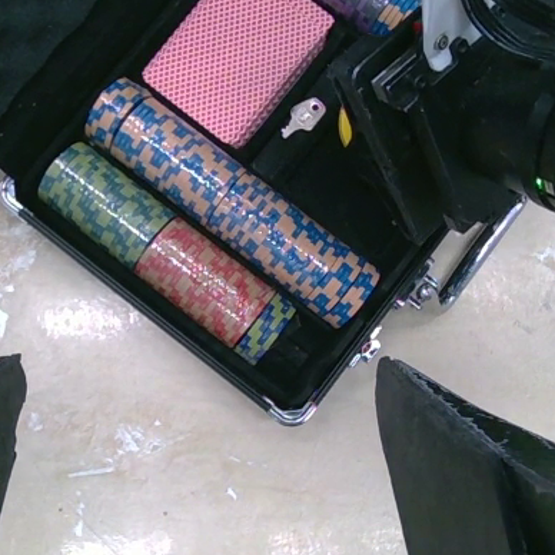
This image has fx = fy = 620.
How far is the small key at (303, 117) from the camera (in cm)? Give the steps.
Actual span ≈ 3.2 cm
Opposite edges: (283, 138), (320, 101)
Span in the image = √((320 − 283)² + (138 − 101)²) = 52 px
Depth = focal length × actual span ÷ span in the image = 620 × 3.2 ÷ 52 = 38.2 cm
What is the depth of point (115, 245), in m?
0.32
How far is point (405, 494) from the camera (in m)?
0.12
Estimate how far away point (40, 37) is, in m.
0.32
